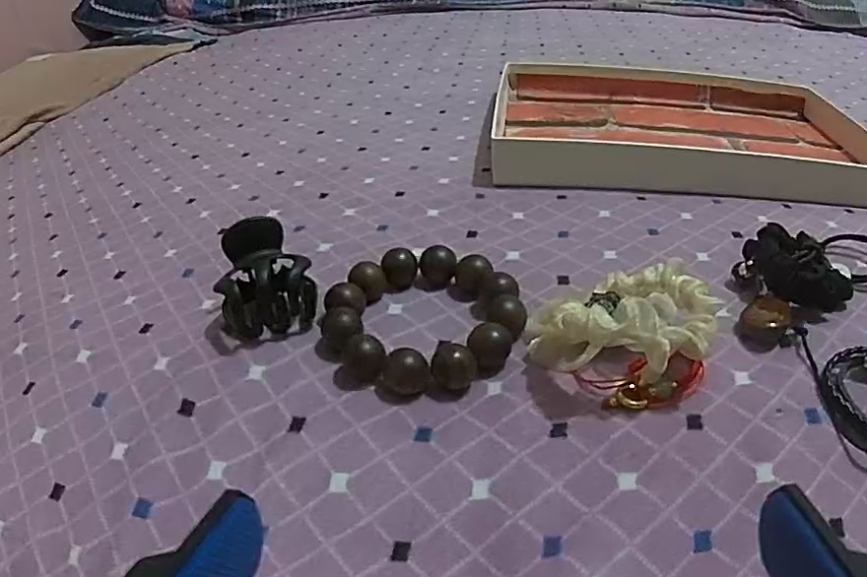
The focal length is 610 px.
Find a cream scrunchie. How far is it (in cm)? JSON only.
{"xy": [683, 326], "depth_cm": 23.0}
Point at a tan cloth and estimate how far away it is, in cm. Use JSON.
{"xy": [81, 77], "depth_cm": 80.4}
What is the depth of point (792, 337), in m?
0.267
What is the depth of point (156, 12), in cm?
117.0
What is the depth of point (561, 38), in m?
0.861
